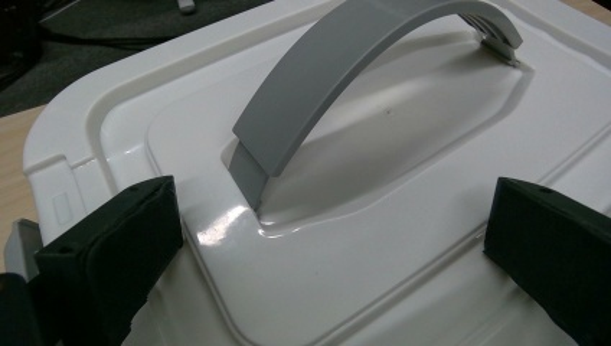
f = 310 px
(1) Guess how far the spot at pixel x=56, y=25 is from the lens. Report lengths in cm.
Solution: 141 cm
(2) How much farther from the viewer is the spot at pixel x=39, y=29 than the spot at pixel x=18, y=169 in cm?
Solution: 108 cm
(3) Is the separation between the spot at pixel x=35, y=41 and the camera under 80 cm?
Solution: no
